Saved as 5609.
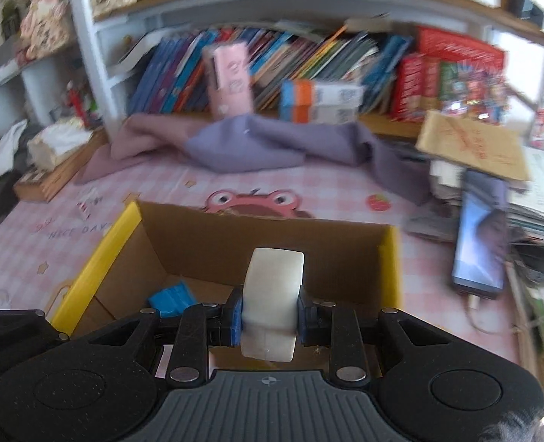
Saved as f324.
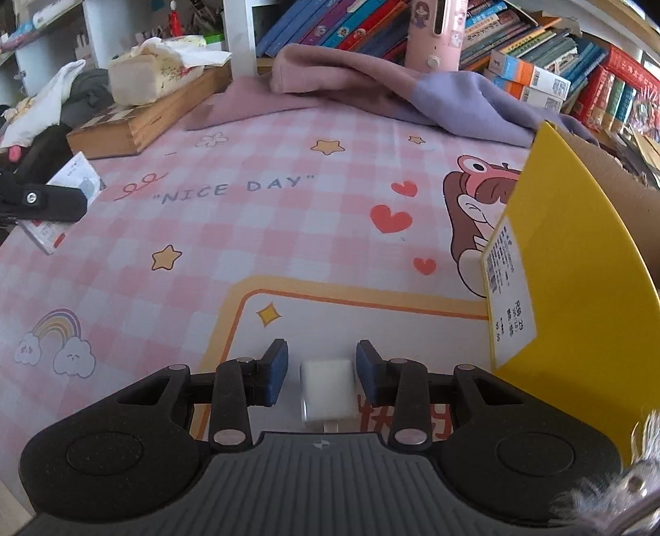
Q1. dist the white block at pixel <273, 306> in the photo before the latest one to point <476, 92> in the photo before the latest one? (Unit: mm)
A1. 538

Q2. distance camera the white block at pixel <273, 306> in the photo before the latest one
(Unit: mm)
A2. 112

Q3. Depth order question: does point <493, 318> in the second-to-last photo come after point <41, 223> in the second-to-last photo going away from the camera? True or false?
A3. False

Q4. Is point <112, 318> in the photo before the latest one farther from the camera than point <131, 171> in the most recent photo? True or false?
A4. False

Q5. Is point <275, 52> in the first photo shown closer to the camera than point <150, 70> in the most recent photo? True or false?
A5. False

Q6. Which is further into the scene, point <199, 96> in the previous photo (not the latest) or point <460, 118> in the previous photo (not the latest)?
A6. point <199, 96> in the previous photo (not the latest)

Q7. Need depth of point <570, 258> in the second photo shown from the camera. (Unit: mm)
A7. 100

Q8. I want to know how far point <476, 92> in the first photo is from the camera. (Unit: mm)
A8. 381

